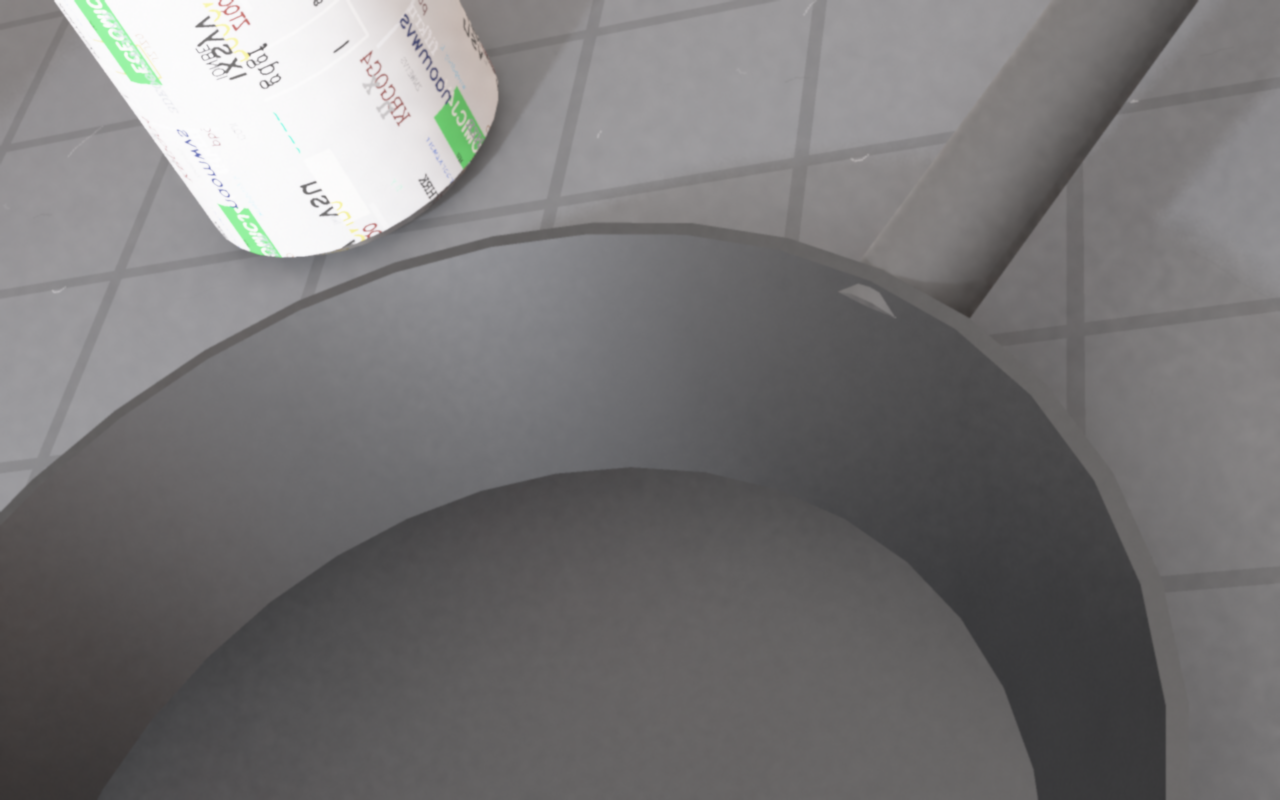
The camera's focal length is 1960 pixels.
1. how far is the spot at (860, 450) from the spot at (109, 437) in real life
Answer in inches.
5.8 inches
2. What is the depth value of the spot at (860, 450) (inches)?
13.7 inches
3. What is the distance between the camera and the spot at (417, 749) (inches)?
14.1 inches
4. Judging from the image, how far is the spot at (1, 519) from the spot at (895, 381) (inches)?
6.8 inches
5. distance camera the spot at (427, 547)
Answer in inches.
15.3 inches
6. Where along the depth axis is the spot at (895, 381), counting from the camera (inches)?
13.2 inches
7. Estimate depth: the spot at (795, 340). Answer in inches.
13.9 inches
